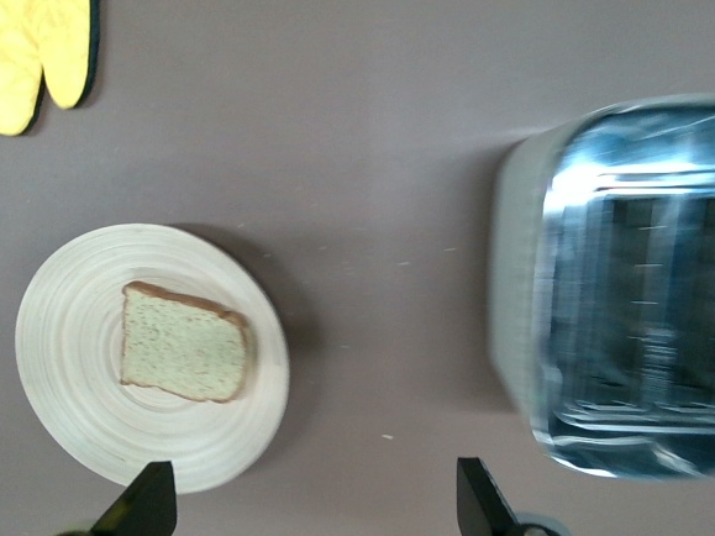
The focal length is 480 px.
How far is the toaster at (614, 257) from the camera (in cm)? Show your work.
True size ≈ 24.3 cm
Edge pixels: (614, 105), (614, 476)
Size in the image = 476 − 105 = 371 px
Distance = focal length × true size / size in the image = 480 × 24.3 / 371 = 31.4 cm
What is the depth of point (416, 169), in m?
0.475
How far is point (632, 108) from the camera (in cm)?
28.2
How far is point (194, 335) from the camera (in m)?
0.495
